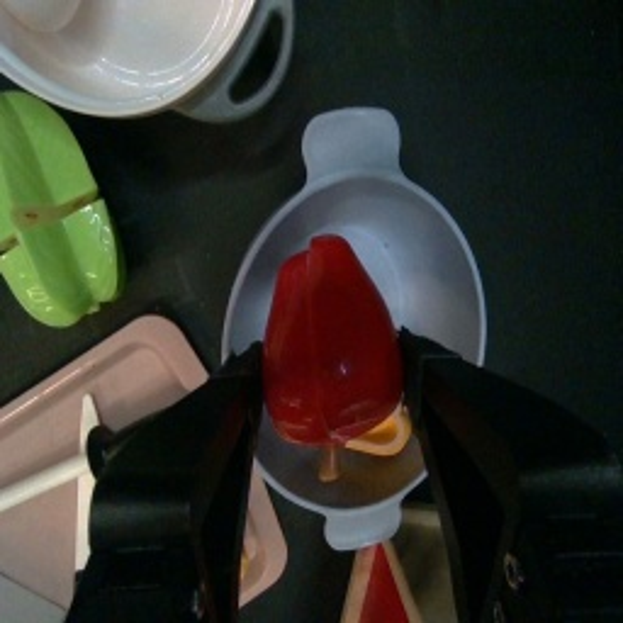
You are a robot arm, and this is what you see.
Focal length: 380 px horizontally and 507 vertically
1. How much farther into the scene does the spot at pixel (458, 37) lie than the spot at pixel (37, 139)?
about 1.7 inches
2. How much farther into the scene does the spot at pixel (341, 83) lie than the spot at pixel (49, 161)?
about 1.5 inches
3. If I'm looking through this camera, how far away is the spot at pixel (337, 139)?
about 7.4 inches
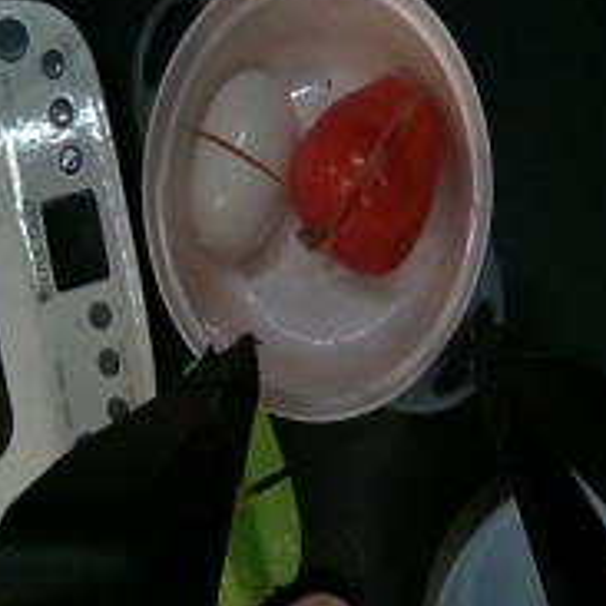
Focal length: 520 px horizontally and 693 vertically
4. How much farther into the scene does the spot at pixel (87, 359) lie than the red apple at (362, 173)?
about 1.7 inches
5. If I'm looking through this camera, how far away is the spot at pixel (84, 124)?
about 8.4 inches
